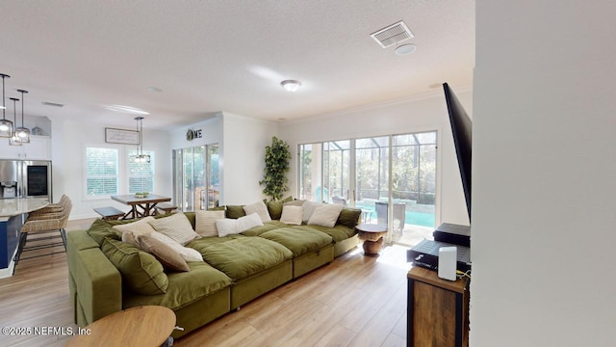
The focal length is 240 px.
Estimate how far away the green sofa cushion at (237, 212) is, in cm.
394.9
